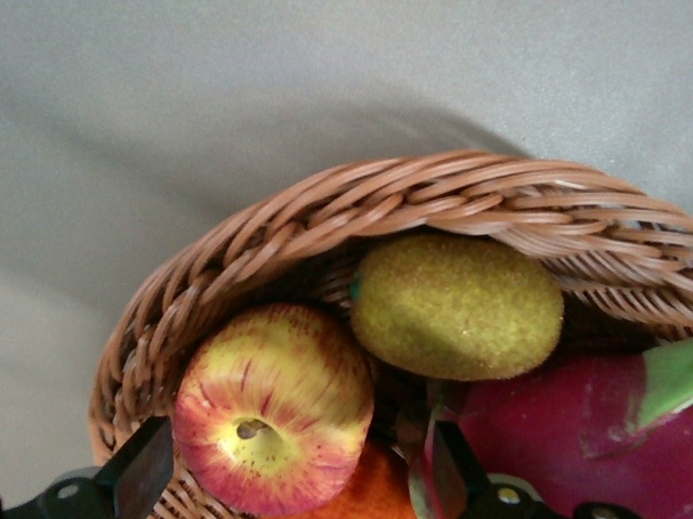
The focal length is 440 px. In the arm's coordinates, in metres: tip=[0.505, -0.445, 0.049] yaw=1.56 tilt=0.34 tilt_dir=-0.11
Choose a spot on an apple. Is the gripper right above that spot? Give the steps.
Apple: at (273, 413)
Spot straight below the gripper: (303, 445)
Error right in the image: about -0.006 m
Error up in the image: about 0.030 m
Image right, in the arm's axes = (cos(yaw), sin(yaw)) = (cos(1.56), sin(1.56)) = (0.011, 1.000)
Image up, in the arm's axes = (-sin(yaw), cos(yaw)) = (-1.000, 0.011)
Move = error right * image right + error up * image up = -0.006 * (0.011, 1.000) + 0.030 * (-1.000, 0.011) = (-0.030, -0.006) m
Goal = tip + move = (0.505, -0.445) + (-0.030, -0.006) = (0.475, -0.451) m
Distance to move = sqrt((-0.030)^2 + (-0.006)^2) = 0.031 m
Lined up (within 0.02 m)? 0.031 >= 0.02, so no
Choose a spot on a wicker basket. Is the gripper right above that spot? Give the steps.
Wicker basket: at (615, 245)
Spot straight below the gripper: (303, 445)
Error right in the image: about 0.088 m
Error up in the image: about 0.082 m
Image right, in the arm's axes = (cos(yaw), sin(yaw)) = (cos(1.56), sin(1.56)) = (0.011, 1.000)
Image up, in the arm's axes = (-sin(yaw), cos(yaw)) = (-1.000, 0.011)
Move = error right * image right + error up * image up = 0.088 * (0.011, 1.000) + 0.082 * (-1.000, 0.011) = (-0.081, 0.089) m
Goal = tip + move = (0.505, -0.445) + (-0.081, 0.089) = (0.424, -0.356) m
Distance to move = sqrt((-0.081)^2 + 0.089^2) = 0.120 m
Lined up (within 0.02 m)? 0.120 >= 0.02, so no
